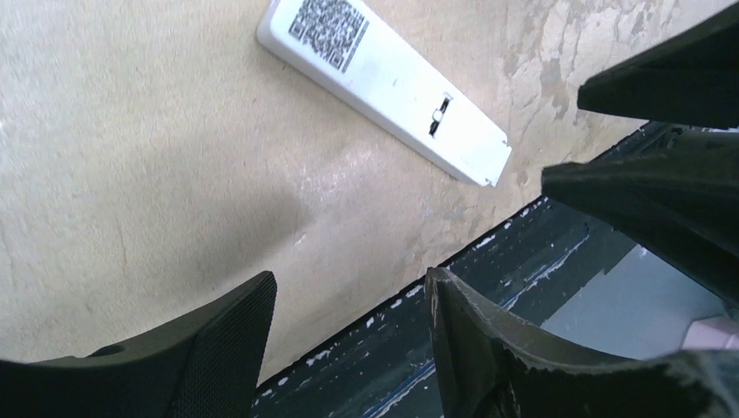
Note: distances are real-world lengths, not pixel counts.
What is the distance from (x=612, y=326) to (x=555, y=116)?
272mm

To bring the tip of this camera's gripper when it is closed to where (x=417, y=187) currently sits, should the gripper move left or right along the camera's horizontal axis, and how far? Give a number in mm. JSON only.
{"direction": "right", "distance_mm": 33}

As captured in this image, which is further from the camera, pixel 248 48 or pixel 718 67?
pixel 248 48

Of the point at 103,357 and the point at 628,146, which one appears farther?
the point at 628,146

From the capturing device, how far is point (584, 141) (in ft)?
1.024

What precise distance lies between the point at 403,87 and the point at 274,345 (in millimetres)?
145

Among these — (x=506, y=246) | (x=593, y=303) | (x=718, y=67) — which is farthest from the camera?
(x=593, y=303)

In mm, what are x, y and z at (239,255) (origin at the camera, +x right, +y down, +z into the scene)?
(-63, 20, 172)

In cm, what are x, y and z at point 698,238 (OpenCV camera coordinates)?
(10.7, 0.9, 12.2)

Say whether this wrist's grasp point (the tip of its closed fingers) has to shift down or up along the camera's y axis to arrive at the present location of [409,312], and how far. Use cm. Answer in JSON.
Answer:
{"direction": "down", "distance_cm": 3.9}

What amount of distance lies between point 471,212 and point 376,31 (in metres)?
0.138

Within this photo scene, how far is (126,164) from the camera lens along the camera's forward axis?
0.140 m

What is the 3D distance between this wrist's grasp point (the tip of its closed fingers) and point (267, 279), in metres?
0.034

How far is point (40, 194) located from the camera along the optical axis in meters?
0.129

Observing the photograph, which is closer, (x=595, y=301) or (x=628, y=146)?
(x=628, y=146)

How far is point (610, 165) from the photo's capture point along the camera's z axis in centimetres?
12.1

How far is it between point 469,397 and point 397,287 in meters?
0.129

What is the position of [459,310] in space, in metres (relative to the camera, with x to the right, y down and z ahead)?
(0.025, 0.029, 0.112)

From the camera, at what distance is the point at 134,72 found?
13.5 centimetres

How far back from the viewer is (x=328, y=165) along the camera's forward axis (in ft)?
0.614

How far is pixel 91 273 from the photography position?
142 millimetres

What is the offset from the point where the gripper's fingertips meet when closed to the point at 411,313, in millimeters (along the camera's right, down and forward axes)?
(31, 40, 92)

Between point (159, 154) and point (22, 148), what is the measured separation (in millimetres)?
40

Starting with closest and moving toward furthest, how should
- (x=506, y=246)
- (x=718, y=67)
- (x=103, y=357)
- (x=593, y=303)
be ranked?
(x=103, y=357) → (x=718, y=67) → (x=506, y=246) → (x=593, y=303)

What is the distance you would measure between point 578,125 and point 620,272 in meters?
0.189

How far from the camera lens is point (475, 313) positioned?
0.099 meters

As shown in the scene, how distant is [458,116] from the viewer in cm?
19.9
